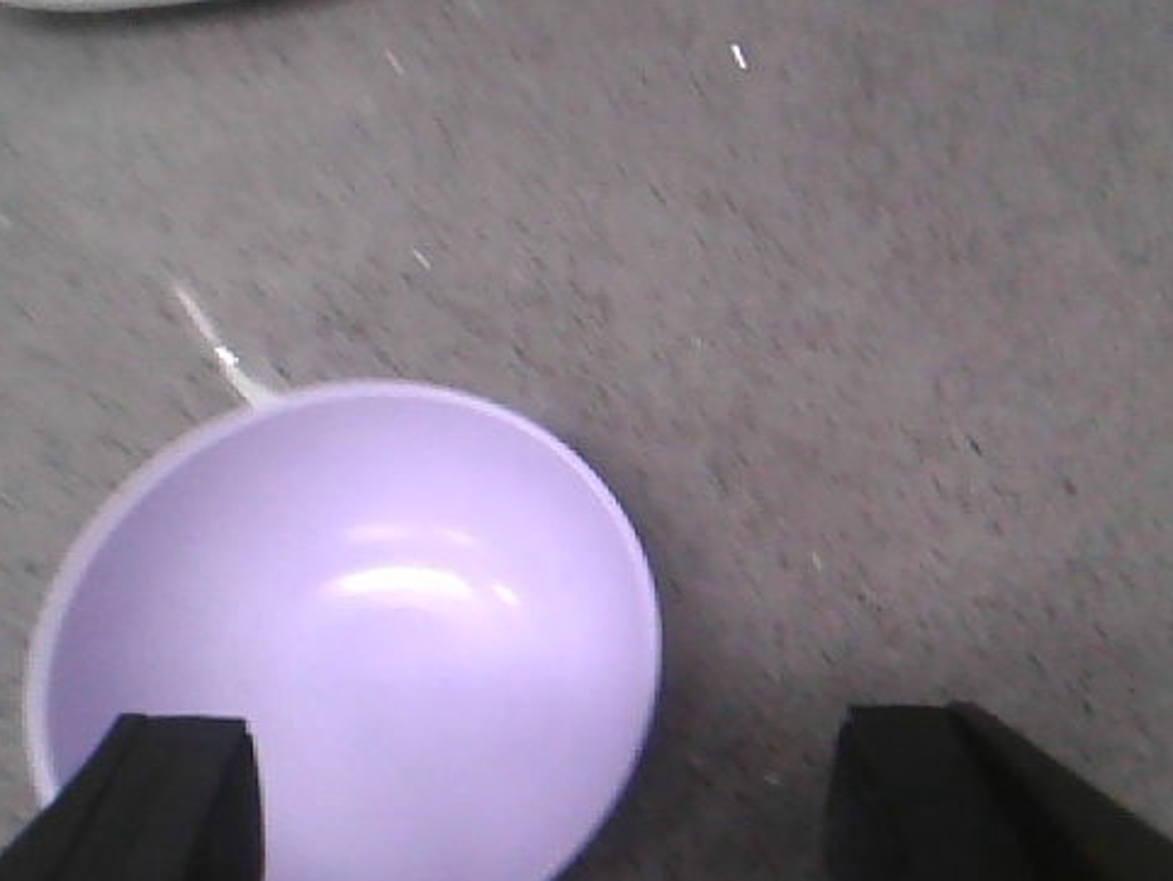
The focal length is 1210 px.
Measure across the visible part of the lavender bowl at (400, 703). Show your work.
Real size: about 12.9 cm
Opposite edges: (134, 478), (575, 850)
Size in pixels = sqrt((575 - 134)^2 + (850 - 478)^2) = 577 px
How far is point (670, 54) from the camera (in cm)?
41.1
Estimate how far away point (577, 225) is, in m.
0.378
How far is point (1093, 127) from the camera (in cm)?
39.1
